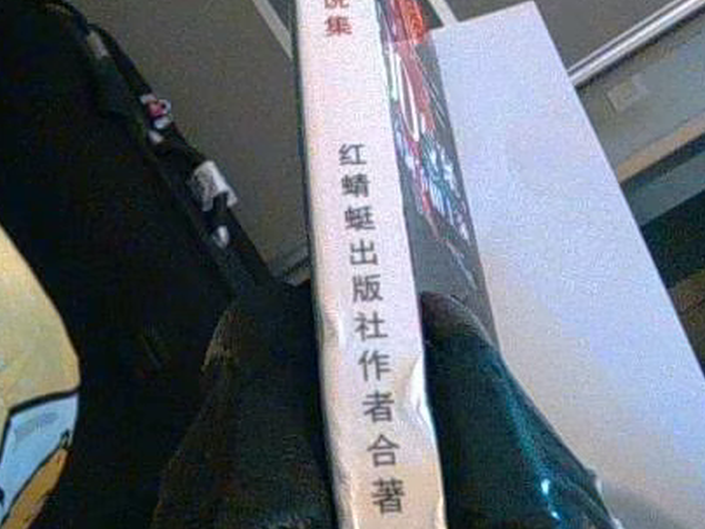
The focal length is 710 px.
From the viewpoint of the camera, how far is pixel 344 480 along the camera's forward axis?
2.41 inches

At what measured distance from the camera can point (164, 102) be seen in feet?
3.17

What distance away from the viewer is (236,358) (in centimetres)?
7.2

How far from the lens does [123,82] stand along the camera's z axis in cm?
88.0

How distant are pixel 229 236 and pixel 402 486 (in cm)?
92.1

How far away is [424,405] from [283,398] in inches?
0.52

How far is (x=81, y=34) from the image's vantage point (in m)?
0.86

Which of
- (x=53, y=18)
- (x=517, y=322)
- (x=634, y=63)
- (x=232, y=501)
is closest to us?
(x=232, y=501)

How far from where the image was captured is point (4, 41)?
0.82 metres

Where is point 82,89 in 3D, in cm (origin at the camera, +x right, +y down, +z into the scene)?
(-33.0, -21.4, 84.4)

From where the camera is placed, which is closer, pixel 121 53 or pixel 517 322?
pixel 517 322

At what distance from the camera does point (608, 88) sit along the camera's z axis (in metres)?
1.04

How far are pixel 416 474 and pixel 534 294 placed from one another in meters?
0.14

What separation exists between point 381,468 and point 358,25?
5.0cm

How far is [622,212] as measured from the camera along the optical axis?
0.22m

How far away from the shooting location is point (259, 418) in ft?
0.21

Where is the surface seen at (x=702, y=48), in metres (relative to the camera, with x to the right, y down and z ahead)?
(0.482, -0.300, 1.029)

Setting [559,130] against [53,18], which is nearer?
[559,130]

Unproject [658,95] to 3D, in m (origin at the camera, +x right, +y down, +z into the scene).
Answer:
(0.430, -0.239, 1.044)

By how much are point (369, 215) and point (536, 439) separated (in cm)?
2.7

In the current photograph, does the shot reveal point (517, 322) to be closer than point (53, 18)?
Yes

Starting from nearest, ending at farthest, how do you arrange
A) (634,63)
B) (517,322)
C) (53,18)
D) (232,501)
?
(232,501)
(517,322)
(53,18)
(634,63)

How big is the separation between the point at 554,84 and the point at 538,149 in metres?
0.03
